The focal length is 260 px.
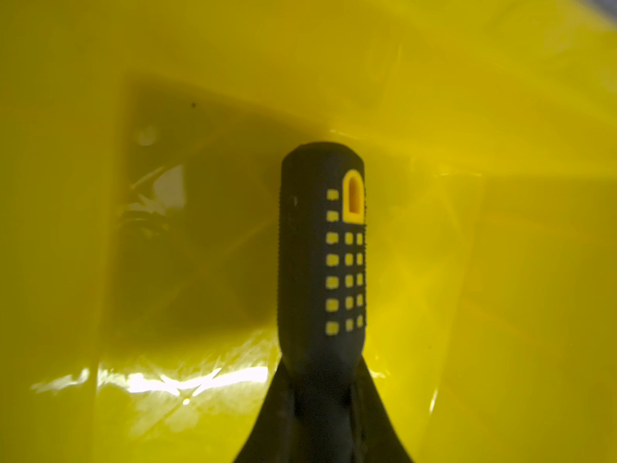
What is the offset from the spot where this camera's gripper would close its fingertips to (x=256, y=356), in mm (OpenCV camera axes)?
(-23, 1, 17)

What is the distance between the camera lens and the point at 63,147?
2.90 inches

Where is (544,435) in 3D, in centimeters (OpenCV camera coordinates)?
(9.4, 7.6, 10.3)

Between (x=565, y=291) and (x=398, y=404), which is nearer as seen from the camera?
(x=565, y=291)

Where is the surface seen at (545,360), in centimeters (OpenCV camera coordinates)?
(9.7, 5.0, 10.5)

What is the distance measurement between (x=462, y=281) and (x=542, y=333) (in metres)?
0.038

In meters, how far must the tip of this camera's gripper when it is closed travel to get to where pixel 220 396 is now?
0.044

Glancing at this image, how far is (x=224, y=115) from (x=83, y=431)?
0.115 m

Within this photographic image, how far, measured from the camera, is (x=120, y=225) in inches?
3.38

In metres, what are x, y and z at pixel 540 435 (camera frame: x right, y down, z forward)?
(0.093, 0.076, 0.104)

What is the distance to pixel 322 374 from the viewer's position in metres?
0.069

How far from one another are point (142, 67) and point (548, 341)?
175 millimetres

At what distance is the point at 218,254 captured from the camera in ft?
0.325

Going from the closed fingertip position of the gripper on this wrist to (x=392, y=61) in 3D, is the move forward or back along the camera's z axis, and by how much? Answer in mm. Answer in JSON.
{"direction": "back", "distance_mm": 31}

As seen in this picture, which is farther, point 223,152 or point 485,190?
point 485,190

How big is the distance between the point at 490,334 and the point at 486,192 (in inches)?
2.61

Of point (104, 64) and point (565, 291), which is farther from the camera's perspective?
point (565, 291)

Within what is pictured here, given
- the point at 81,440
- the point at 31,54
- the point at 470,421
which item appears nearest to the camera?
the point at 31,54

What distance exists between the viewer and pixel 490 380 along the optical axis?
0.122 meters

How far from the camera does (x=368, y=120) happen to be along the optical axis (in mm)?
96

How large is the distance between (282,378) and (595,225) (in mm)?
125

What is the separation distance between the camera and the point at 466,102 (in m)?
0.075

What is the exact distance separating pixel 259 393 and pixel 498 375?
4.31 inches

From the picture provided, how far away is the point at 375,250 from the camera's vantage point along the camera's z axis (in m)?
0.121

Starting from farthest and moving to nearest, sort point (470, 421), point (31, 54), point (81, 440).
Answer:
1. point (470, 421)
2. point (81, 440)
3. point (31, 54)

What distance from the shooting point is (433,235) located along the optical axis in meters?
0.129

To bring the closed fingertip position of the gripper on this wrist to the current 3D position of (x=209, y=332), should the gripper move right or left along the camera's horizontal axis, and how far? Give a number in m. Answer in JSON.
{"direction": "left", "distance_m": 0.040}
